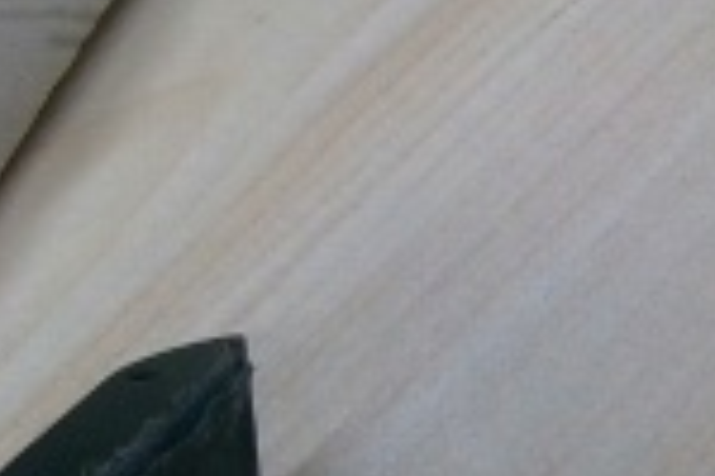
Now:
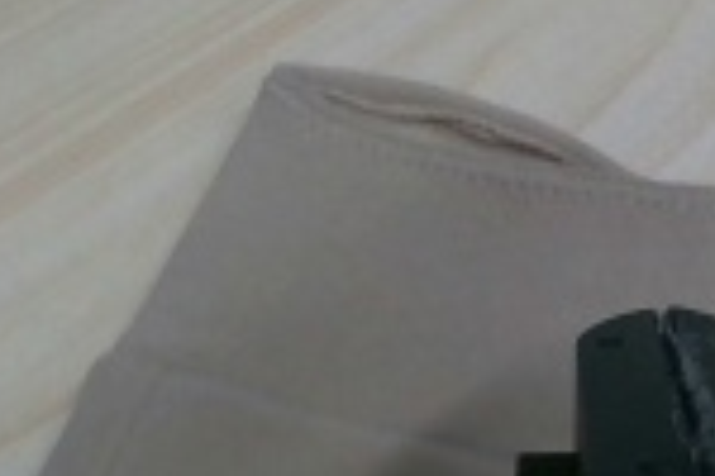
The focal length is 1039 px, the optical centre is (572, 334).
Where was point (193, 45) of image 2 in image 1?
out of view
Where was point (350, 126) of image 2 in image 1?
out of view
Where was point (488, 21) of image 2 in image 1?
out of view
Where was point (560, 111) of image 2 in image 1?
out of view
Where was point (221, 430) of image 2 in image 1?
out of view
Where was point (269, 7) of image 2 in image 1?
out of view
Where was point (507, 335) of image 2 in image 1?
out of view
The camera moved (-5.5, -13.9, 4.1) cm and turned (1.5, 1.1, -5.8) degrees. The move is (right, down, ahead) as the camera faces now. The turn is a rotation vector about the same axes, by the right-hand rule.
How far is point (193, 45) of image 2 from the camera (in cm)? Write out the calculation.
Match in image 1: out of view, so can't triangulate
Estimated depth ≈ 17.3 cm
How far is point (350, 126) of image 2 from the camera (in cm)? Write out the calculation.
Match in image 1: out of view, so can't triangulate
Estimated depth ≈ 16.7 cm
